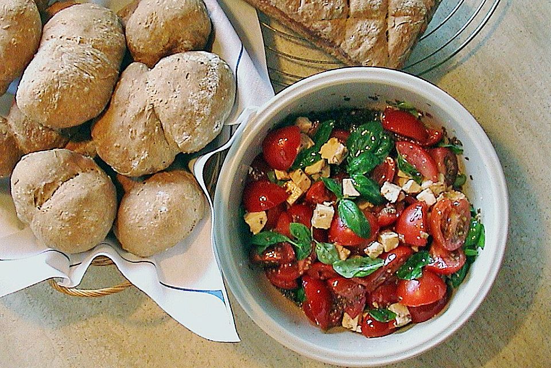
the crusty bread roll near (73, 66) vs the basil leaf near (357, 267) bigger: the crusty bread roll
the cherry tomato half near (317, 302) end-to-end length: 0.04 m
the tomato salad physical width: 0.19 m
length estimate for the red tomato near (387, 268): 0.05 m
the crusty bread roll near (73, 66) depth: 0.61 m
